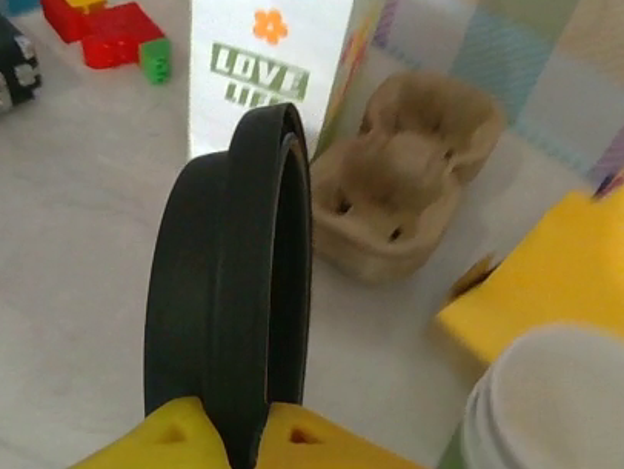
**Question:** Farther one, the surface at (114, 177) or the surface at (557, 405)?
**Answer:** the surface at (114, 177)

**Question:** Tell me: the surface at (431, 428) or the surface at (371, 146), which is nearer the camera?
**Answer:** the surface at (431, 428)

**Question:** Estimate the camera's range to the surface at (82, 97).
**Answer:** 57.3 cm

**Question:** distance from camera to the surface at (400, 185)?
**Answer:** 48.5 cm

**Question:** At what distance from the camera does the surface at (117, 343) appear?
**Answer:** 41.8 cm

